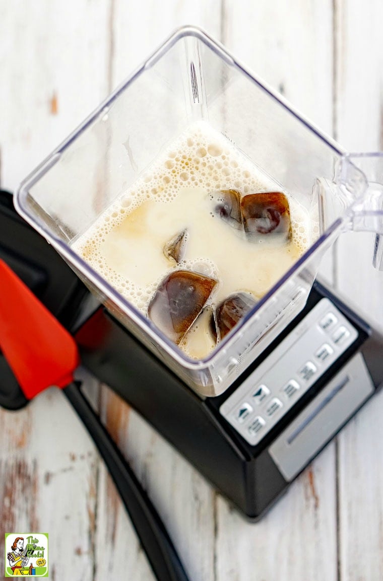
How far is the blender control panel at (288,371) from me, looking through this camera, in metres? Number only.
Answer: 0.751
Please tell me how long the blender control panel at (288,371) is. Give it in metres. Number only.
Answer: 0.123
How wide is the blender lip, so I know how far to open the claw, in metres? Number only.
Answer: 0.192
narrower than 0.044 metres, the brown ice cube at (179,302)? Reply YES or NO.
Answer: YES
